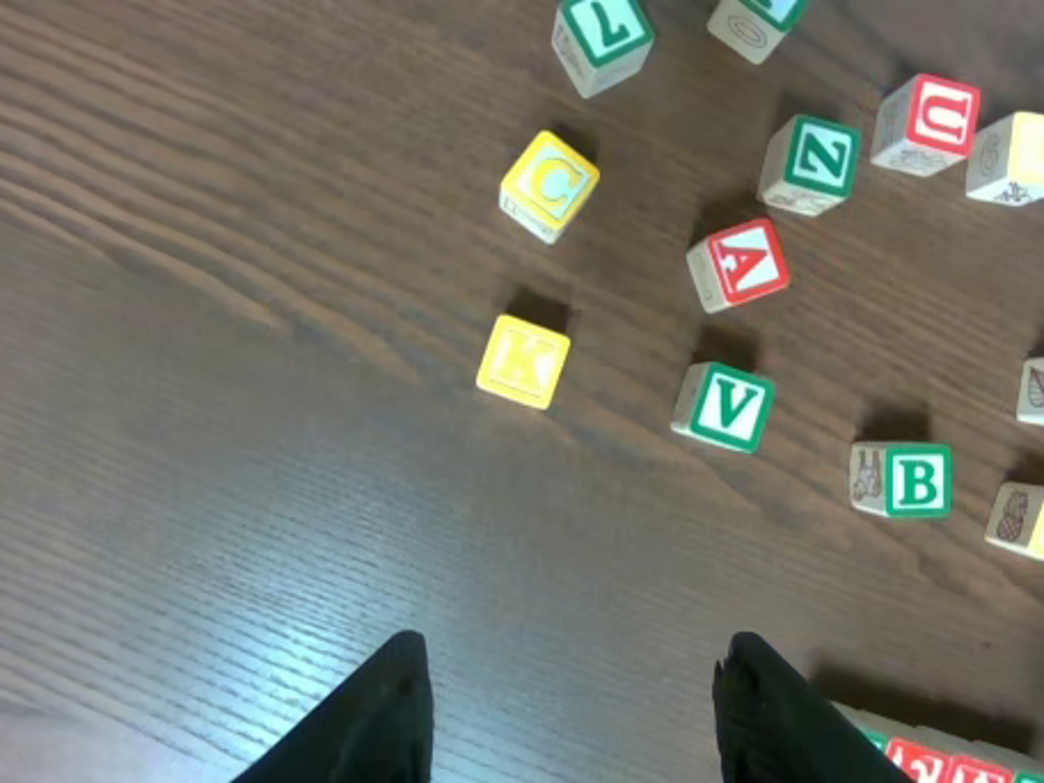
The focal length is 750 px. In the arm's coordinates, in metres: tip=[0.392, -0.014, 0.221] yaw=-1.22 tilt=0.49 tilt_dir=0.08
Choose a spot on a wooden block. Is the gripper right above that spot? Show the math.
Wooden block: at (932, 111)
Spot straight below the gripper: (490, 498)
Offset right in the image ≈ 0.183 m
Offset up in the image ≈ 0.165 m
Image right, in the arm's axes = (cos(yaw), sin(yaw)) = (cos(-1.22), sin(-1.22)) = (0.344, -0.939)
Image up, in the arm's axes = (-sin(yaw), cos(yaw)) = (0.939, 0.344)
Move = offset right * image right + offset up * image up = 0.183 * (0.344, -0.939) + 0.165 * (0.939, 0.344) = (0.218, -0.115) m
Target = tip + move = (0.392, -0.014) + (0.218, -0.115) = (0.610, -0.129) m
Distance to move = sqrt(0.218^2 + (-0.115)^2) = 0.246 m
Lined up (within 0.02 m)? 0.246 >= 0.02, so no
